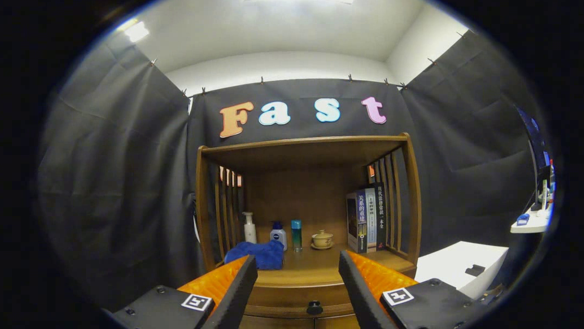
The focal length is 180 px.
### From where this photo was taken, how far away is the countertop at x=318, y=264?
About 469mm from the camera.

### the depth at the teal bottle at x=296, y=234?
That's 642mm.

### Which is the more faraway one, the lidded teacup at x=322, y=239 or the dark round knob at x=315, y=307?
It's the lidded teacup.

